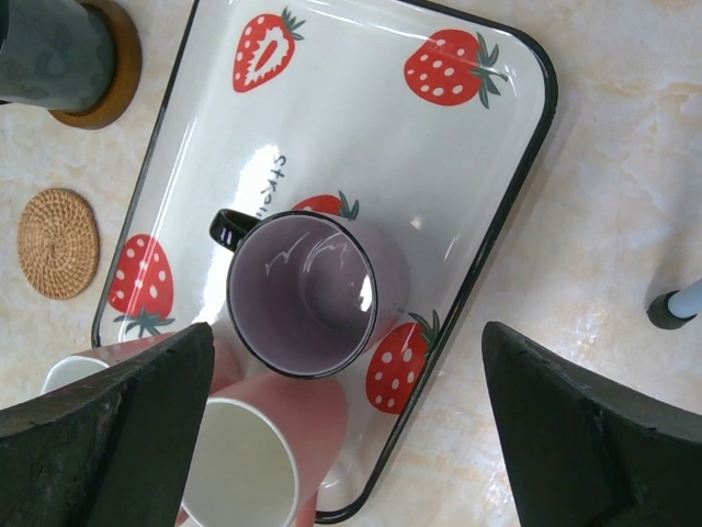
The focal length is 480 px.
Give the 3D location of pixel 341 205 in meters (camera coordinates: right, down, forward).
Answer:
(-0.006, -0.040, 0.332)

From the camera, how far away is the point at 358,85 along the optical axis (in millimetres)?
322

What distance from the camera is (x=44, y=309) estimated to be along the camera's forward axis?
44.4 centimetres

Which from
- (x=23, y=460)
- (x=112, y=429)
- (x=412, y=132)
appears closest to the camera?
(x=23, y=460)

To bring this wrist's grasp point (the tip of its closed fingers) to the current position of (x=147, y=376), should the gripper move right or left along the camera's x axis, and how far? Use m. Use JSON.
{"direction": "left", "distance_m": 0.042}

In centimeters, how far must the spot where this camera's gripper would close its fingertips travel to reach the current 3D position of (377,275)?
9.3

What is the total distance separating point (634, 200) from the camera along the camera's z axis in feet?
0.89

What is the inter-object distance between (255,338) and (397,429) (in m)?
0.12

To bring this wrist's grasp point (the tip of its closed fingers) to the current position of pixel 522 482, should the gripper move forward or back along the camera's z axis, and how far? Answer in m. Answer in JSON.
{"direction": "back", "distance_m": 0.037}

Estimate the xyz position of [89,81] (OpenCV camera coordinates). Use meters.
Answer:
(-0.203, -0.141, 0.369)

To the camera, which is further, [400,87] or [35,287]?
[35,287]

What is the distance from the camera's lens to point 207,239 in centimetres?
37.2

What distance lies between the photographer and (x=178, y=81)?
36.0 centimetres

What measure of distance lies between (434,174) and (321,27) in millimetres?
130

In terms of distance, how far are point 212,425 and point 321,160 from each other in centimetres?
18.6

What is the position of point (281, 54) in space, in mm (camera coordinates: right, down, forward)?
(-50, -150, 340)

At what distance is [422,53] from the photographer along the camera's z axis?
1.001 feet

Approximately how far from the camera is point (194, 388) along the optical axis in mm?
130

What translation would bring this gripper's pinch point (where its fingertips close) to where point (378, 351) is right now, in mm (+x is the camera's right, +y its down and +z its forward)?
(20, 39, 178)

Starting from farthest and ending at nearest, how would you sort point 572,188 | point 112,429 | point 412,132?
point 412,132, point 572,188, point 112,429

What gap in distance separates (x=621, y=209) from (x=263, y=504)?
264 mm

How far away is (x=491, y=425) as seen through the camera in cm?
30.8

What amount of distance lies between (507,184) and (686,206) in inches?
3.90

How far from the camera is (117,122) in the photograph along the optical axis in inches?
15.79

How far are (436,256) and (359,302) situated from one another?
61mm

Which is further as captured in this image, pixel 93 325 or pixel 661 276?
pixel 93 325
